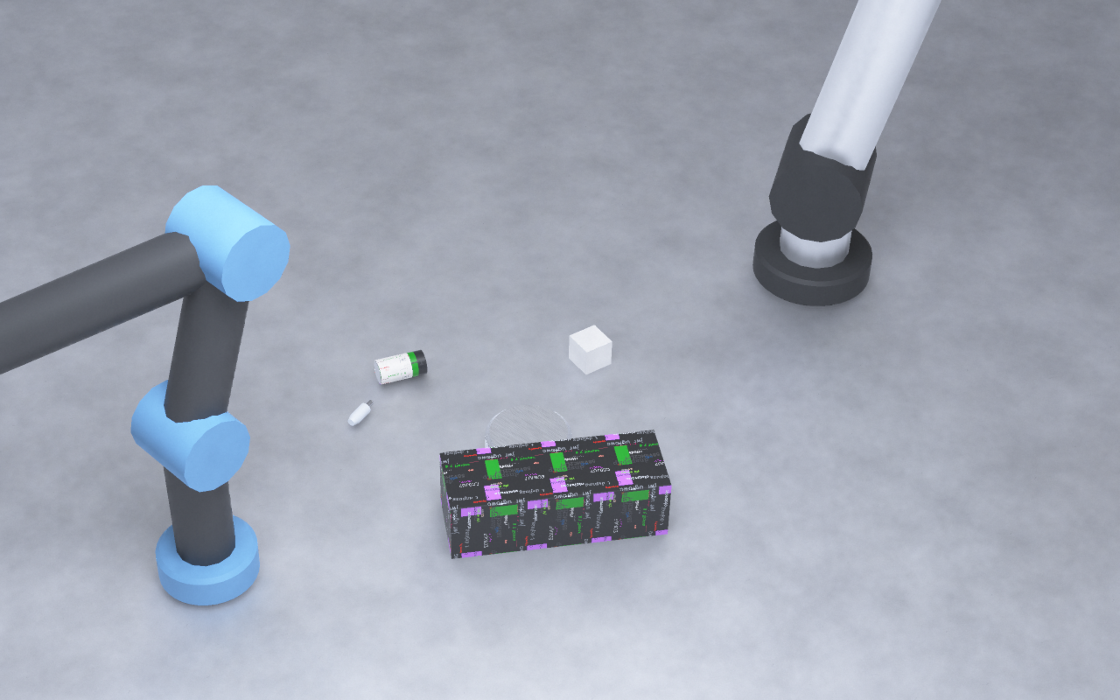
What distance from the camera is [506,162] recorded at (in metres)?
2.270

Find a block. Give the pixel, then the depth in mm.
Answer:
[590, 349], 1960 mm

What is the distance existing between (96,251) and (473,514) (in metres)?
0.636

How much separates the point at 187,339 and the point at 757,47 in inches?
44.61

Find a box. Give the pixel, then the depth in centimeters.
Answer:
(554, 493), 174.9 centimeters

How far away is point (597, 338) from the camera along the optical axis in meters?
1.974

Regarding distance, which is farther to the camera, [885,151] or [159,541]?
[885,151]

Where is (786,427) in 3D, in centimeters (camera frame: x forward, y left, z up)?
(192.3, -22.9, -7.9)

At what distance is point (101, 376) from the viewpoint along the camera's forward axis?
196.0 cm

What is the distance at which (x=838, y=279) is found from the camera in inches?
80.86

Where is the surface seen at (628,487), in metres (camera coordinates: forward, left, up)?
(1.758, -0.064, -0.128)

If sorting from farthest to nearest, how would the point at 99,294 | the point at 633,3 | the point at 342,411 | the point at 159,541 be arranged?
the point at 633,3
the point at 342,411
the point at 159,541
the point at 99,294

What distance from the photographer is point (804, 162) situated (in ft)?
6.475

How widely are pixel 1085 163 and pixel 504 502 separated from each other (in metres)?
0.956

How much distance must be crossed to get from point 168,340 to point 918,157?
923 mm

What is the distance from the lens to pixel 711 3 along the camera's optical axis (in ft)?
8.420

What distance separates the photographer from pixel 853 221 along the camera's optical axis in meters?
1.997

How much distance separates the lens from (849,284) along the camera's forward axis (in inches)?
81.13

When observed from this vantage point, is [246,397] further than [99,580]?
Yes
